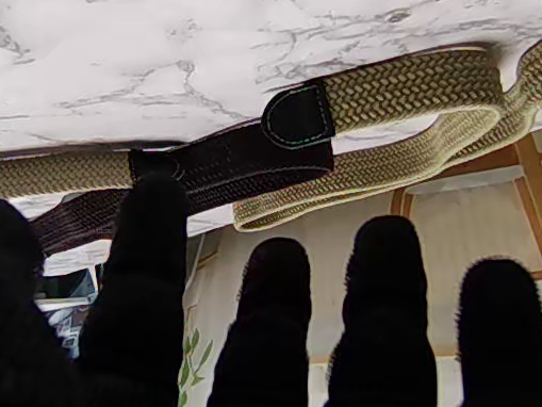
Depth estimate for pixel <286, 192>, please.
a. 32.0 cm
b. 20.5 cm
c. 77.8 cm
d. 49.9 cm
d.
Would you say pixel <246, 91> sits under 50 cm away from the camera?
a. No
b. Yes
b.
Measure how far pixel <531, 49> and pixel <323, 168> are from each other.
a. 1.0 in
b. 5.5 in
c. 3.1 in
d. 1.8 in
b.
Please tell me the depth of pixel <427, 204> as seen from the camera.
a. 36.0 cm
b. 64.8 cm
b.
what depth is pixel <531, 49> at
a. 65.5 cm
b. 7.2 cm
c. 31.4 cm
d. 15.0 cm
c.
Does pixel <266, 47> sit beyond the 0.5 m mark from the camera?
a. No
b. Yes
a.
